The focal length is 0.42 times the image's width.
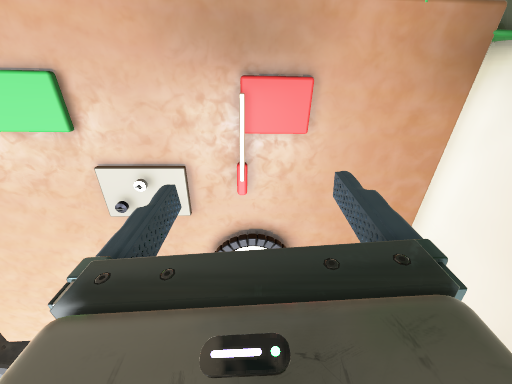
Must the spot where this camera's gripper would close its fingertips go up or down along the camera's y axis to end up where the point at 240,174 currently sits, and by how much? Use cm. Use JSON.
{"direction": "up", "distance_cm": 3.4}

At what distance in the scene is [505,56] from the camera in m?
0.453

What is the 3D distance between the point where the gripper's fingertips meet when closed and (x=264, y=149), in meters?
0.319

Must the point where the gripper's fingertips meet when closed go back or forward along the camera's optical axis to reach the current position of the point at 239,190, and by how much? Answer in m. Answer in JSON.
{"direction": "forward", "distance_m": 0.325}

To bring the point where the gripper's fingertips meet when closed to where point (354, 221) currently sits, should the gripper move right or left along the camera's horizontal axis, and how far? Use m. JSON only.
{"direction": "right", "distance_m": 0.056}

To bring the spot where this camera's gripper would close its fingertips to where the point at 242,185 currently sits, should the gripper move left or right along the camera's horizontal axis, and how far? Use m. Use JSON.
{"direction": "left", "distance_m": 0.028}

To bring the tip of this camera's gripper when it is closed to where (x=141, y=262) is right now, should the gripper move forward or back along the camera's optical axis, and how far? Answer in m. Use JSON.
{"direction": "back", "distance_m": 0.088}

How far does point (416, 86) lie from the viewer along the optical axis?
42.8cm

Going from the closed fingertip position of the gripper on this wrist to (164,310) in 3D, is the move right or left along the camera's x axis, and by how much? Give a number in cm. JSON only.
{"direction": "left", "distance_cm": 2.4}

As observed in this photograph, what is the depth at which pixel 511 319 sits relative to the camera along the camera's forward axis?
1.464ft

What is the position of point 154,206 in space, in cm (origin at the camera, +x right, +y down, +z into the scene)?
(-6.0, 0.9, 13.5)

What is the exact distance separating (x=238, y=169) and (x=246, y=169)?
1.6 centimetres

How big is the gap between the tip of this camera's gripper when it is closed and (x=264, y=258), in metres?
0.094

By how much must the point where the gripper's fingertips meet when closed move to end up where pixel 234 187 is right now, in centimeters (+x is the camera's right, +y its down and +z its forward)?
(-4.7, -0.9, 34.5)

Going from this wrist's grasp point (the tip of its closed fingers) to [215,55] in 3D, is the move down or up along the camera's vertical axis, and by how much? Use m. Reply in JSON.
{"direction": "up", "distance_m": 0.230}

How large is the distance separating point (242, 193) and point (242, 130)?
0.136 m

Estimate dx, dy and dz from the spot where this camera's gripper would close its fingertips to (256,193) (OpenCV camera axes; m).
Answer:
(0.002, 0.005, 0.355)

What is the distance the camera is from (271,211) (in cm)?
54.5

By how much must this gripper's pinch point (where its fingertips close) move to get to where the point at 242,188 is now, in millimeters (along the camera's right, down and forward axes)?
(-28, -6, 322)

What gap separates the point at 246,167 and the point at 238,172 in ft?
0.064
